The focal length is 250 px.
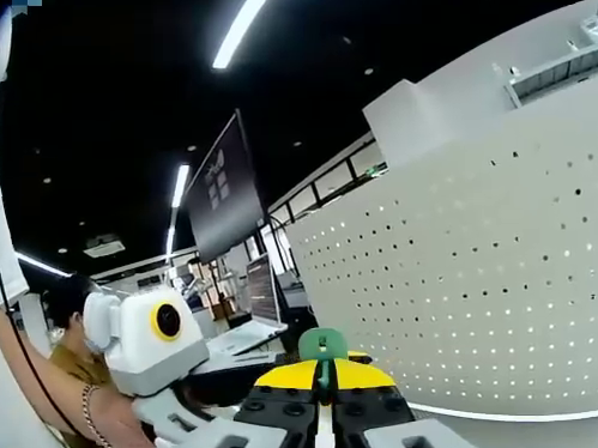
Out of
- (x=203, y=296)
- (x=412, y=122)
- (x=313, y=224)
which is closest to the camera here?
(x=313, y=224)

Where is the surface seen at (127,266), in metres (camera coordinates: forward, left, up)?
(4.930, 4.073, -0.910)

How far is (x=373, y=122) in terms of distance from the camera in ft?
9.317

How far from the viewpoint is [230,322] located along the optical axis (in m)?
3.726

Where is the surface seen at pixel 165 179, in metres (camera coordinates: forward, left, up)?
(3.274, 1.929, 0.670)

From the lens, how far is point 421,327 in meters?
0.288

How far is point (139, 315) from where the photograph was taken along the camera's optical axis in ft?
0.433

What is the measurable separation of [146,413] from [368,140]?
3931mm

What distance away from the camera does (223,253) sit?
0.886 meters

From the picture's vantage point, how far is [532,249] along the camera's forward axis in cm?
16.4

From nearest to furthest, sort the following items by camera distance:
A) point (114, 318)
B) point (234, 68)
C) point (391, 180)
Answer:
point (114, 318)
point (391, 180)
point (234, 68)

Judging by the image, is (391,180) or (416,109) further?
(416,109)

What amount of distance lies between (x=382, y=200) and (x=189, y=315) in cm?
25.5

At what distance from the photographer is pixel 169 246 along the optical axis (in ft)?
16.767

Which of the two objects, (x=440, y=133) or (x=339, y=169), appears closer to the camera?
(x=440, y=133)

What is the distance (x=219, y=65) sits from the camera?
1600 mm

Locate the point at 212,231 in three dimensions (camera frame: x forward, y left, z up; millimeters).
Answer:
(918, 326, -26)

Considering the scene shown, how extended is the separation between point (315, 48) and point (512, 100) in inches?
77.80

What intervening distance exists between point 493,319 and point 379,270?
0.559ft

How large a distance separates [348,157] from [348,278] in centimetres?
387.3

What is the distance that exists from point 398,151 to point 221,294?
371.4cm

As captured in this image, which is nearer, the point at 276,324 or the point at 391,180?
the point at 391,180

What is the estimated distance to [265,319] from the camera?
34.19 inches
